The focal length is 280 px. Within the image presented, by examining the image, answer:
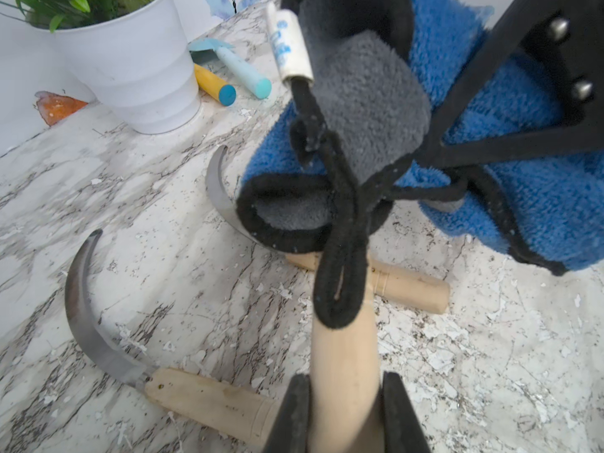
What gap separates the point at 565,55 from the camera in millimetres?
76

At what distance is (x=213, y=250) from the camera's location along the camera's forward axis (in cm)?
26.3

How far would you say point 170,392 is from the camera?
186 mm

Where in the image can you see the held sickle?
[343,353]

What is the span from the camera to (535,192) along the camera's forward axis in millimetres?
100

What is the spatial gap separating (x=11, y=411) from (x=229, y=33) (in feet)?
1.690

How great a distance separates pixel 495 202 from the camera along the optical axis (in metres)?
0.111

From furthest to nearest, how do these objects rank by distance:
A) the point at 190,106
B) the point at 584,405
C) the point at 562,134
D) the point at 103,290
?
the point at 190,106 > the point at 103,290 > the point at 584,405 > the point at 562,134

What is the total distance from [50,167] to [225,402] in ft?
1.132

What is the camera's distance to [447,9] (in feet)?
0.297

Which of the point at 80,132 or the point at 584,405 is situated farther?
the point at 80,132

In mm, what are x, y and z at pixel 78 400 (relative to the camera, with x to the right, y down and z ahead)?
(-153, 113, 214)

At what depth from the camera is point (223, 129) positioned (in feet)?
1.166

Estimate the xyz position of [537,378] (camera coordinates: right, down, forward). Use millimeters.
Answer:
(156, 94, 167)

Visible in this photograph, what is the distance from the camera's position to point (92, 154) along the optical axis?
363 millimetres

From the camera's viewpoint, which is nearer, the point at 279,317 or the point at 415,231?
the point at 279,317

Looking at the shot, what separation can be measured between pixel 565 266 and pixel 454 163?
0.069m

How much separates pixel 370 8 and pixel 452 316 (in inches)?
7.50
